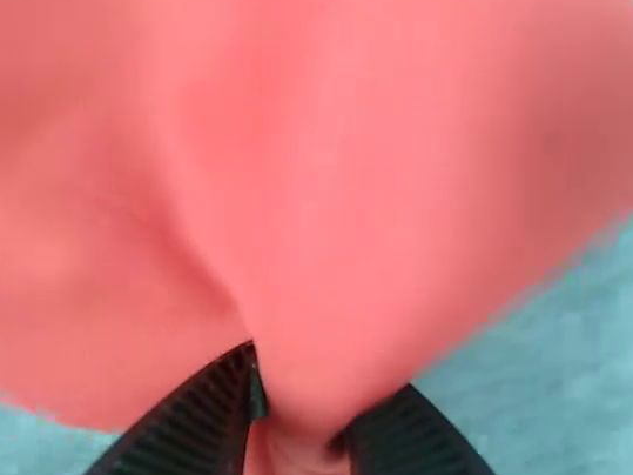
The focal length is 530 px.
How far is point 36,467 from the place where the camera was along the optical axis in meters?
0.157

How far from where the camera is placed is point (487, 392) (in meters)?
0.155

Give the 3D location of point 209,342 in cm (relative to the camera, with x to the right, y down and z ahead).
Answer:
(-2.7, 2.7, 13.6)

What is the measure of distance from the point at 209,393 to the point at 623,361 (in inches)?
4.73

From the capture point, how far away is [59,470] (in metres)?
0.156

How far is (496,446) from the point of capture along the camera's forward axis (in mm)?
162

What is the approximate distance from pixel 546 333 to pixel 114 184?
0.391 feet

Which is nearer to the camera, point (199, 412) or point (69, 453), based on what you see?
point (199, 412)

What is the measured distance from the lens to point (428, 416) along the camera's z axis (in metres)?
0.097

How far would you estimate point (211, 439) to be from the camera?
92mm

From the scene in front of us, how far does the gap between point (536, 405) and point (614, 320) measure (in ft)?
0.111

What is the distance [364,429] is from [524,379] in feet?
0.258

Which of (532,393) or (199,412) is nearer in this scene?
(199,412)

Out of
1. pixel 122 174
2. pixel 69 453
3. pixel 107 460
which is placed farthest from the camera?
pixel 69 453

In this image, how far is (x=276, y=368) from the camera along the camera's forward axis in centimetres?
11.9

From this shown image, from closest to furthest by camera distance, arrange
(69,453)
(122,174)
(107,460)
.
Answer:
(107,460), (122,174), (69,453)

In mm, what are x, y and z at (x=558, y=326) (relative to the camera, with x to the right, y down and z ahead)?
(67, 25, 146)

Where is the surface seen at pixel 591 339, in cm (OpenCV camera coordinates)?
(7.8, 2.9, 14.8)

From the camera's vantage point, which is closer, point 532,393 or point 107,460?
point 107,460

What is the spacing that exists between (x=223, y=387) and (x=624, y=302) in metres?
0.111

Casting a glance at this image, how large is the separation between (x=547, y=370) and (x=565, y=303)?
22 mm

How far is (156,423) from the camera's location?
9.2 cm

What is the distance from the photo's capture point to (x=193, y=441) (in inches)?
3.56
